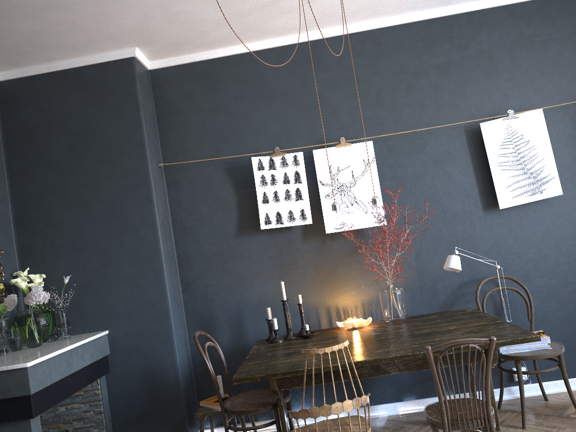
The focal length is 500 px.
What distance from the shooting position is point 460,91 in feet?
12.6

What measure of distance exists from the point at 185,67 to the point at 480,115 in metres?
2.34

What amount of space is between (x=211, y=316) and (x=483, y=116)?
2.61 metres

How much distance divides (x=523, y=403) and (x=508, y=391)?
0.56m

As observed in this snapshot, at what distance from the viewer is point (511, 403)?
3.60 meters

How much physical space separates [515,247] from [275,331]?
192 cm

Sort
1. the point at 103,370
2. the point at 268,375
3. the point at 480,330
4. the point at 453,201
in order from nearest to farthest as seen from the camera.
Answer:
the point at 268,375 < the point at 480,330 < the point at 103,370 < the point at 453,201

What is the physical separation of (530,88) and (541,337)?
1.87 meters

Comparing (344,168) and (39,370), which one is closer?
(39,370)

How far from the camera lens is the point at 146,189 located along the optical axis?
12.0 ft

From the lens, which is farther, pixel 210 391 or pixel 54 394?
pixel 210 391

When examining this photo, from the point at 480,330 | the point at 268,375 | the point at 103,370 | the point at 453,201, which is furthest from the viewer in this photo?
the point at 453,201

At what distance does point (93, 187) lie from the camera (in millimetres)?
3699

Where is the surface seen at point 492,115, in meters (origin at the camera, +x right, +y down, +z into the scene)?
(1.56, -0.83, 3.82)

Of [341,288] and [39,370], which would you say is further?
[341,288]

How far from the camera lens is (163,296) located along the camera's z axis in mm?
3632

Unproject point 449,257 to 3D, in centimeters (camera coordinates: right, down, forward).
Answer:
(106, 22, 327)

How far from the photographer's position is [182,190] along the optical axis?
3.96 m

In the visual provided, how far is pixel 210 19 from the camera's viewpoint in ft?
11.3

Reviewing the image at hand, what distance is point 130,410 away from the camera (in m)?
3.62

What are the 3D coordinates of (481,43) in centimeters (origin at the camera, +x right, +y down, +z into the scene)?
(149, -139, 384)

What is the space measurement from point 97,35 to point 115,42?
164 mm

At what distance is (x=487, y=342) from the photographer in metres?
2.30
